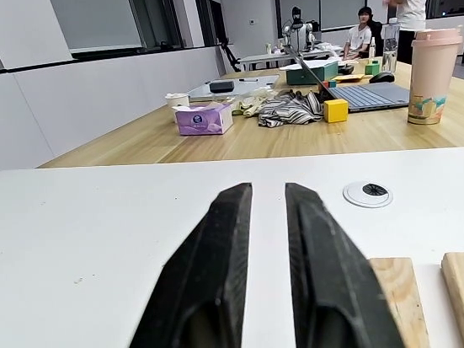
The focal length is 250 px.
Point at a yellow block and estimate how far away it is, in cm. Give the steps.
Pixel: (335, 109)
Edge pixels: (324, 111), (348, 111)
Size in pixels = 348 - 324 = 24 px
True size ≈ 5.6 cm
Distance from the camera = focal length * true size / size in pixels = 250 * 5.6 / 24 = 58.3 cm
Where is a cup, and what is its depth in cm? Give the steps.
Pixel: (436, 46)
Edge pixels: (432, 124), (437, 30)
Size in pixels = sqrt((437 - 432)^2 + (124 - 30)^2) = 94 px
True size ≈ 17.4 cm
Distance from the camera = focal length * true size / size in pixels = 250 * 17.4 / 94 = 46.3 cm
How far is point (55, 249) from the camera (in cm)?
30.2
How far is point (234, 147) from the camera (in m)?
0.542
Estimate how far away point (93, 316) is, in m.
0.220
